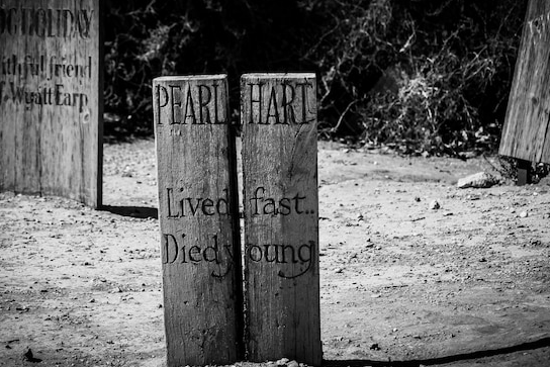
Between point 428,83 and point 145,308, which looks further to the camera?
point 428,83

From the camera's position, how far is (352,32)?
2197cm

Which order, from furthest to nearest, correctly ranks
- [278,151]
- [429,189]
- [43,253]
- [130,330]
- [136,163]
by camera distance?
[136,163], [429,189], [43,253], [130,330], [278,151]

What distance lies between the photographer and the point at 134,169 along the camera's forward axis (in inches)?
790

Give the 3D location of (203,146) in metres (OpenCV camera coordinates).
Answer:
(-0.32, -0.17, 7.70)

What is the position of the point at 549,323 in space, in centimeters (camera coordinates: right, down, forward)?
(137, 70, 862)

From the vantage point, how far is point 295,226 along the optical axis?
7.68 m

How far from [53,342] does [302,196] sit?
226 cm

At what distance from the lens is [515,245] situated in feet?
39.5

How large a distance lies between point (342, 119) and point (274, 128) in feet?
52.0

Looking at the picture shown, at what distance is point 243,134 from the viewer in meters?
7.69

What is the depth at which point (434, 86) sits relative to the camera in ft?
69.2

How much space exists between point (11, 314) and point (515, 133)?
7.04m

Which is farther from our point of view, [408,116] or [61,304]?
[408,116]

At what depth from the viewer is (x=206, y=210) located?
25.5 feet

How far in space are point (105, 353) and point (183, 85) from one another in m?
1.91

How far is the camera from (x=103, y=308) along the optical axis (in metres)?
10.4

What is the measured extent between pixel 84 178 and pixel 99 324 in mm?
5822

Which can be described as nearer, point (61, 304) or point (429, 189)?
point (61, 304)

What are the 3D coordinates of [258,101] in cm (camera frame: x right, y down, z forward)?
(-7, -36, 761)

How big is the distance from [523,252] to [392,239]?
69.5 inches

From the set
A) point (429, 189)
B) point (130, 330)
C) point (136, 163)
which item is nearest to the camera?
point (130, 330)

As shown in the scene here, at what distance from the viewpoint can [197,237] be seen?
25.6 ft
